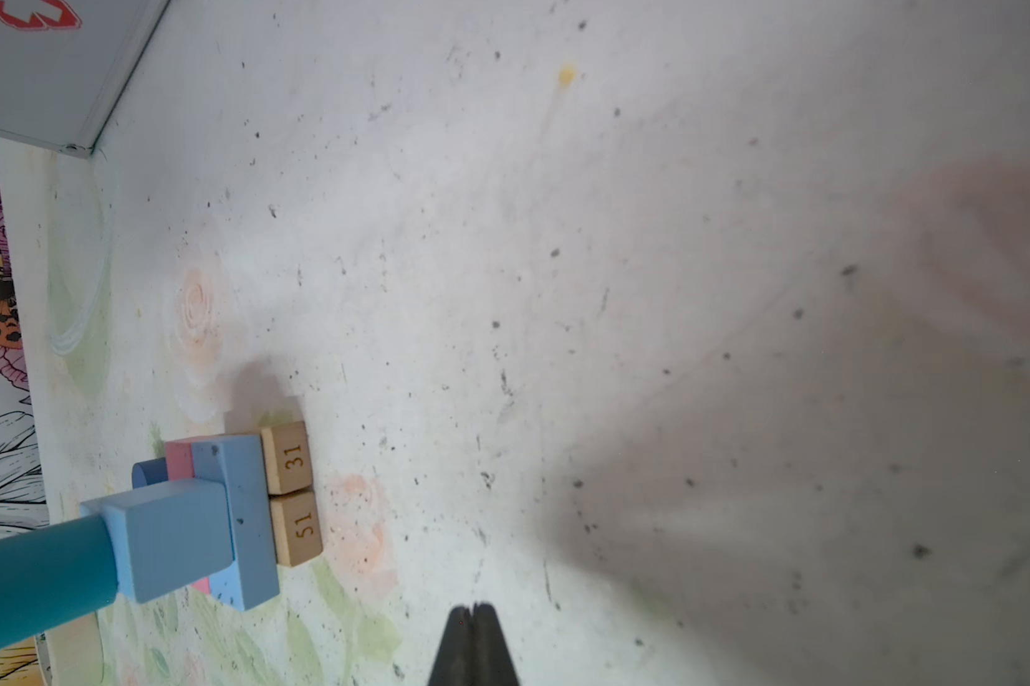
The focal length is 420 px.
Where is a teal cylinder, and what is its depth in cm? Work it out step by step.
Location: (44, 574)
Endpoints: (27, 532), (52, 626)
Apparent span = sqrt((52 - 27)^2 + (626 - 532)^2) = 97 px
Real span: about 2.9 cm
Distance from the camera = focal length * real span / apparent span = 420 * 2.9 / 97 = 12.6 cm
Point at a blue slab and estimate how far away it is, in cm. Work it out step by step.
Location: (227, 460)
Endpoints: (224, 436), (247, 609)
Apparent span = sqrt((247 - 224)^2 + (609 - 436)^2) = 175 px
Real span: about 6.1 cm
Distance from the camera = focal length * real span / apparent span = 420 * 6.1 / 175 = 14.6 cm
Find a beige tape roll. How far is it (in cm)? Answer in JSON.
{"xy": [69, 644], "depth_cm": 41.7}
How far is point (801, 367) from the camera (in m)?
0.075
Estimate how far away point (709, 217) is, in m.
0.081
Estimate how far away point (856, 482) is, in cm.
7.2
